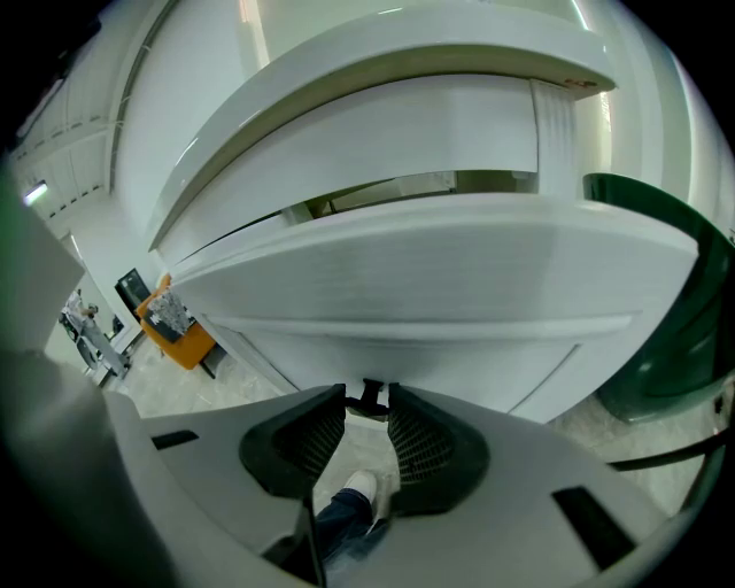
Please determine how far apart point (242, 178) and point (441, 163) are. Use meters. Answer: Measured in 3D, the distance from point (242, 178) to point (441, 163) is 0.240 m.
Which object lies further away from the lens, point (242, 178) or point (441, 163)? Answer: Between point (242, 178) and point (441, 163), the object deeper in the scene is point (242, 178).
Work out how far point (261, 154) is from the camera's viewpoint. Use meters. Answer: Along the camera's viewing axis, point (261, 154) is 0.147 m out.
